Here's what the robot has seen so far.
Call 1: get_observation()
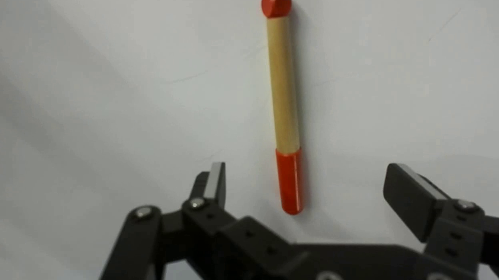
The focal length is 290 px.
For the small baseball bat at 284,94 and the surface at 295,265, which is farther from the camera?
The small baseball bat at 284,94.

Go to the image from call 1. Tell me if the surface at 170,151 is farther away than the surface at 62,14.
Yep.

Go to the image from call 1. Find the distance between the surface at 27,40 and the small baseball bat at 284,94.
Roughly 15.0 cm.

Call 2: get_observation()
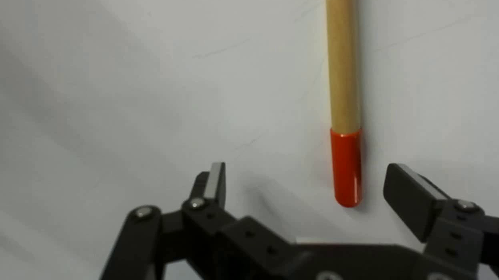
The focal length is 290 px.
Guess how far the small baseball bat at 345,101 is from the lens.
Roughly 14.0 cm.

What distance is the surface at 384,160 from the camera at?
Roughly 16.3 cm.

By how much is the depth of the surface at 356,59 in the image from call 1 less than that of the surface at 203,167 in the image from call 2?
2.4 cm.

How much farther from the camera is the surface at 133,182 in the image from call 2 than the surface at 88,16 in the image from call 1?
3.4 cm.

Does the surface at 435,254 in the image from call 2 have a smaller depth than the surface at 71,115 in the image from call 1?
Yep.

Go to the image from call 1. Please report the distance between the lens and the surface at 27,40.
Roughly 16.8 cm.

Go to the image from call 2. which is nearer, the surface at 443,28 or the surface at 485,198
The surface at 443,28.

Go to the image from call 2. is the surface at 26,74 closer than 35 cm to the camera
Yep.

